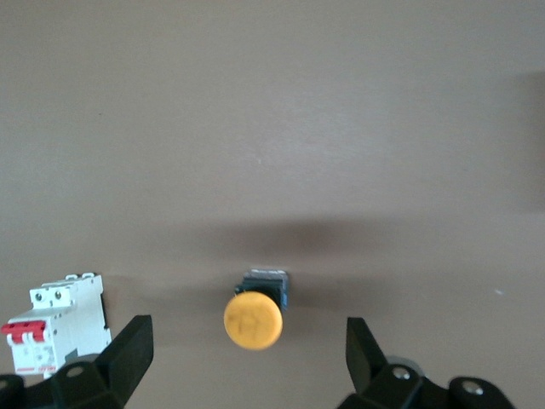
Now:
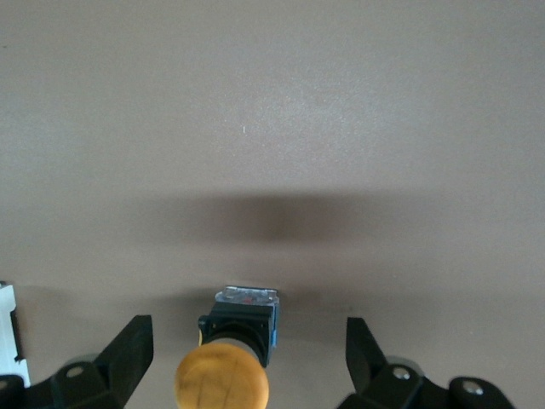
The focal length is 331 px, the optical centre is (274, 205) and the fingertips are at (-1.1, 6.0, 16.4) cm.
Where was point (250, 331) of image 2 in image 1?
[269, 291]
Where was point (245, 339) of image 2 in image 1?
[266, 294]
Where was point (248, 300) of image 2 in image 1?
[266, 276]
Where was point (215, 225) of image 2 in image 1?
[241, 241]
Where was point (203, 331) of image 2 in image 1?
[237, 294]
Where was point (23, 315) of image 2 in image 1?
[108, 296]
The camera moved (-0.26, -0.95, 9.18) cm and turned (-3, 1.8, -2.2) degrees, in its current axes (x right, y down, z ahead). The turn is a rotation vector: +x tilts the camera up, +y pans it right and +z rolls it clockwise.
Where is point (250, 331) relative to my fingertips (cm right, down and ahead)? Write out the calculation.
Match in image 1: (269, 291)
Lens distortion: small
With the camera's turn undone = (269, 291) rotated by (3, -1.8, 2.2) degrees = (256, 272)
Shift in y = 272 - 331 = -59 px
Pixels from centre = 272 - 205 = 67 px
Depth = (focal length * move down - pixels from centre * move ahead) / shift = (331 * (-0.95) - 67 * 9.18) / (-59) = (-314.45 - 615.06) / (-59) = -929.51 / (-59) = 15.8 cm
Right of the camera = (x - centre x) * depth / focal length = (250 - 274) * 15.8 / 331 = -1.1 cm
Down from the camera = (y - centre y) * depth / focal length = (331 - 205) * 15.8 / 331 = 6.0 cm
Offset = (right, down, depth) - fingertips = (-1.1, 6.0, 15.8) - (-1.1, 6.0, 16.4) = (0.0, 0.0, -0.6) cm
Would closing now pinch that exact spot? yes
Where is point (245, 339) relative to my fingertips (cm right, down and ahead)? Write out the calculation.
Match in image 1: (266, 294)
Lens distortion: small
With the camera's turn undone = (266, 294) rotated by (3, -1.8, 2.2) degrees = (253, 275)
Shift in y = 275 - 339 = -64 px
Pixels from centre = 275 - 205 = 70 px
Depth = (focal length * move down - pixels from centre * move ahead) / shift = (331 * (-0.95) - 70 * 9.18) / (-64) = (-314.45 - 642.6) / (-64) = -957.05 / (-64) = 15.0 cm
Right of the camera = (x - centre x) * depth / focal length = (245 - 274) * 15.0 / 331 = -1.3 cm
Down from the camera = (y - centre y) * depth / focal length = (339 - 205) * 15.0 / 331 = 6.1 cm
Offset = (right, down, depth) - fingertips = (-1.3, 6.1, 15.0) - (-1.1, 6.0, 16.4) = (-0.2, 0.1, -1.4) cm
Would closing now pinch that exact spot? yes
